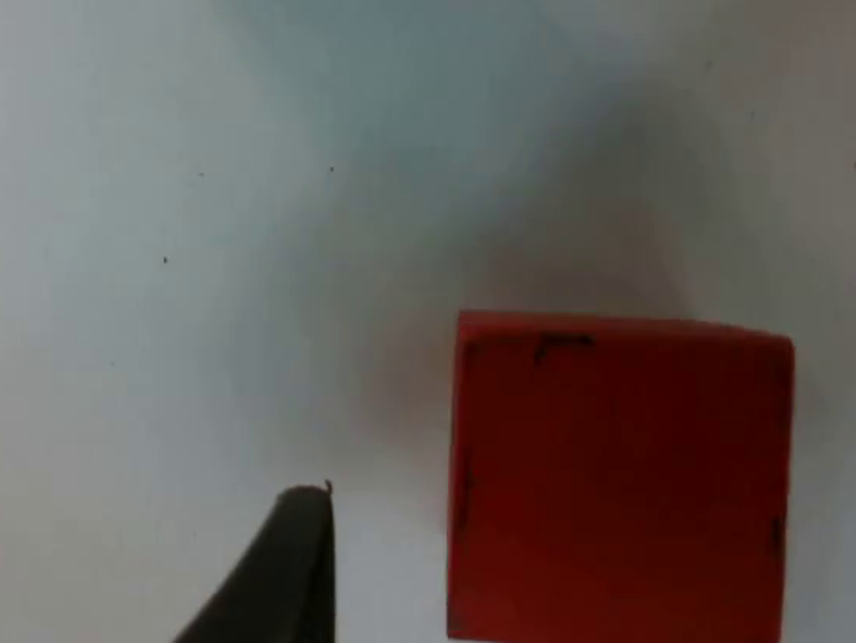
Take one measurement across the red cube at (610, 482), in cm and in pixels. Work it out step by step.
True size ≈ 4.7 cm
Opposite edges: (450, 474), (787, 491)
Apparent size = sqrt((787 - 450)^2 + (491 - 474)^2) = 337 px
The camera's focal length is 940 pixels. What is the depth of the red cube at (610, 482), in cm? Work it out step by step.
Distance = focal length * true size / apparent size = 940 * 4.7 / 337 = 13.1 cm
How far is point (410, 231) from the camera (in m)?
0.192
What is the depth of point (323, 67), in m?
0.194
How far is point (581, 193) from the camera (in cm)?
19.0
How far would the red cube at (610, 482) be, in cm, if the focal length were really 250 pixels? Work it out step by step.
Distance = focal length * true size / apparent size = 250 * 4.7 / 337 = 3.5 cm
